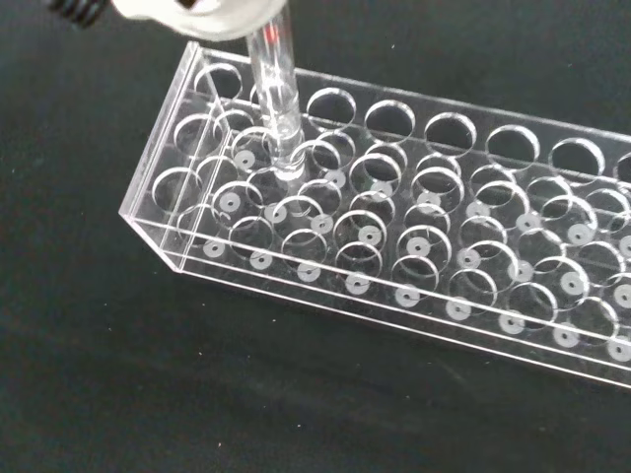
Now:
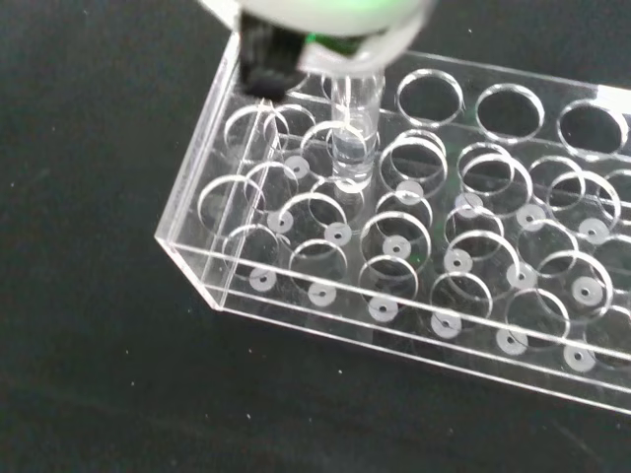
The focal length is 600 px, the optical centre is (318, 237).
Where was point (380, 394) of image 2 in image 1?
[304, 338]
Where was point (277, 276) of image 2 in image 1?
[225, 246]
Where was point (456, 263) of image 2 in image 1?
[369, 237]
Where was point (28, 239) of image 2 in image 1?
[25, 215]
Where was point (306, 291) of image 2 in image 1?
[247, 257]
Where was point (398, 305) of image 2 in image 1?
[320, 269]
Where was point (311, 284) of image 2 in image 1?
[252, 252]
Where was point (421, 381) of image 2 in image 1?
[336, 328]
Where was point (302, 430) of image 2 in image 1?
[242, 364]
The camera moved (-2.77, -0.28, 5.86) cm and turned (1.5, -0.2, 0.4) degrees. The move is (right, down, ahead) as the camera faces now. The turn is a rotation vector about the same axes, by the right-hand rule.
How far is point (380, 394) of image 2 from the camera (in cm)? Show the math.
In image 1: (304, 338)
Lens distortion: small
Corrected for the turn = (304, 338) rotated by (-1.5, 0.2, -0.4) degrees = (307, 354)
Parallax in x = 307 - 380 = -73 px
Pixels from centre = 307 - 318 = -11 px
Depth = (focal length × move right - pixels from centre × move ahead) / parallax = (600 × (-2.77) - (-11) × 5.86) / (-73) = (-1662 - (-64.46)) / (-73) = -1597.54 / (-73) = 21.9 cm
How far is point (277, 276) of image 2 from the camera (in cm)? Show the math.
In image 1: (225, 246)
Lens distortion: small
Corrected for the turn = (225, 246) rotated by (-1.5, 0.2, -0.4) degrees = (227, 262)
Parallax in x = 227 - 277 = -50 px
Pixels from centre = 227 - 318 = -91 px
Depth = (focal length × move right - pixels from centre × move ahead) / parallax = (600 × (-2.77) - (-91) × 5.86) / (-50) = (-1662 - (-533.26)) / (-50) = -1128.74 / (-50) = 22.6 cm
